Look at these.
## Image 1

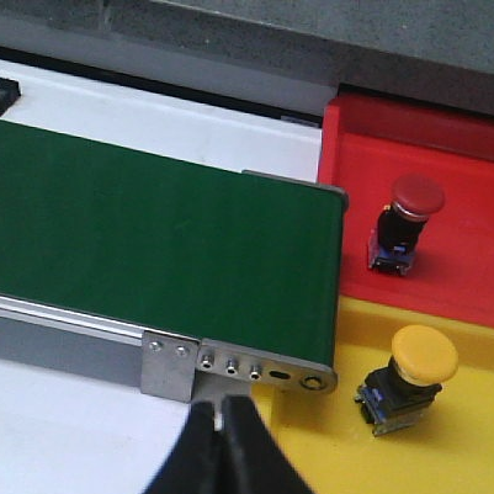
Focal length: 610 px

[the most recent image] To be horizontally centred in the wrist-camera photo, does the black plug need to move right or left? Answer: right
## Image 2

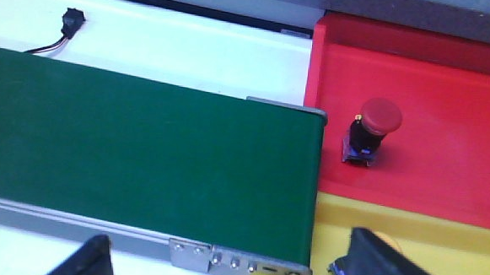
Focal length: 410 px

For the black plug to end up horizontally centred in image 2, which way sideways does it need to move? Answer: right
